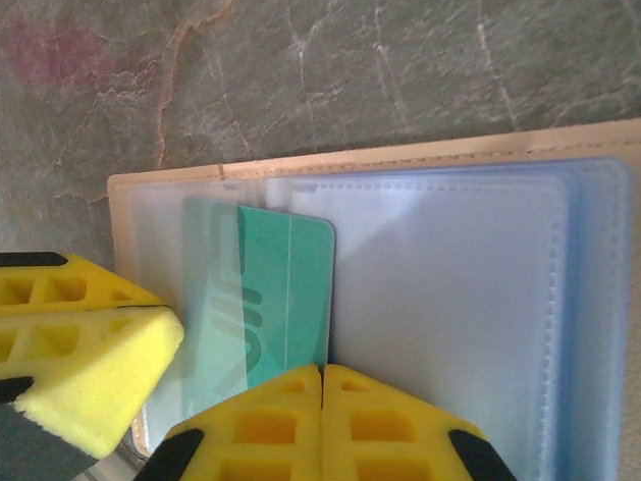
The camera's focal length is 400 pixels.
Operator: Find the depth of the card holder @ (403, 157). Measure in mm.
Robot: It's roughly 79 millimetres from the lens.
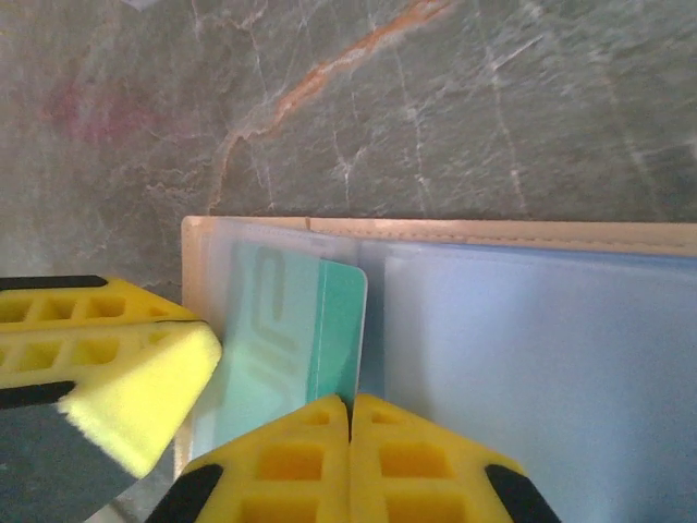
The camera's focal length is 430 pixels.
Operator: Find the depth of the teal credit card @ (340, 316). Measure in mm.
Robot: It's roughly 97 millimetres from the lens.
